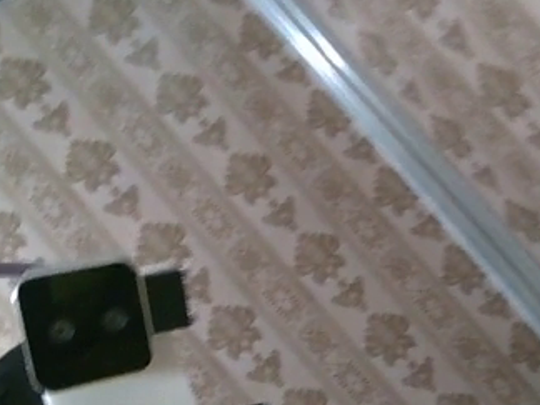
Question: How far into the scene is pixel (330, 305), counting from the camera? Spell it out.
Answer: Thirty-two inches

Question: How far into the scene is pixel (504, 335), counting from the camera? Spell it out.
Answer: Thirty-three inches

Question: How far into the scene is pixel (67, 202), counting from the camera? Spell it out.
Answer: Thirty-two inches

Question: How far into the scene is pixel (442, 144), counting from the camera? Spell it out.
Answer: Thirty-two inches

